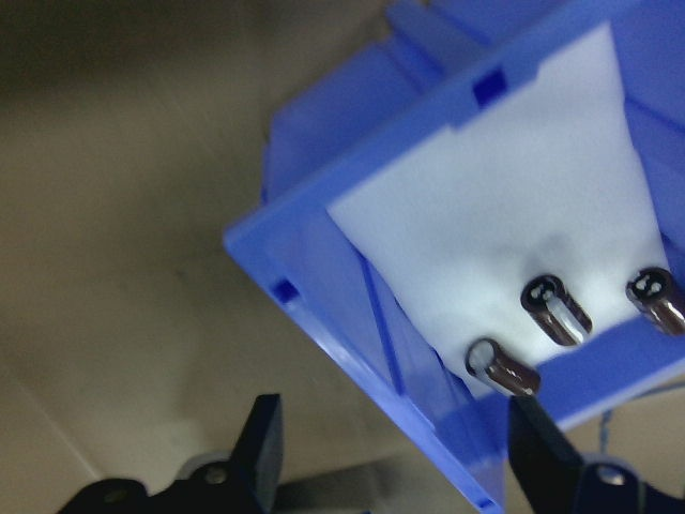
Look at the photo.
What is the distance between the camera and the point at (20, 341)?
A) 54.6 centimeters B) 20.2 centimeters C) 33.2 centimeters

C

What's the distance to the point at (156, 164) from the camera position?
A) 27.2 centimeters B) 15.6 centimeters

A

the camera and the point at (28, 131) more than 11 centimeters apart?
A) Yes B) No

A

How much is the distance from the point at (156, 164) to the point at (55, 150)?
A) 5.1 centimeters B) 3.0 centimeters

A

Work out how far the point at (28, 131) is from the point at (367, 428).
A) 16.2 centimeters B) 8.1 centimeters C) 32.6 centimeters

C

Is the camera more than 10 centimeters away from the point at (43, 109)?
A) Yes B) No

A

distance the point at (30, 366) and the point at (43, 109)
A) 19.2 centimeters B) 60.8 centimeters C) 34.2 centimeters

A

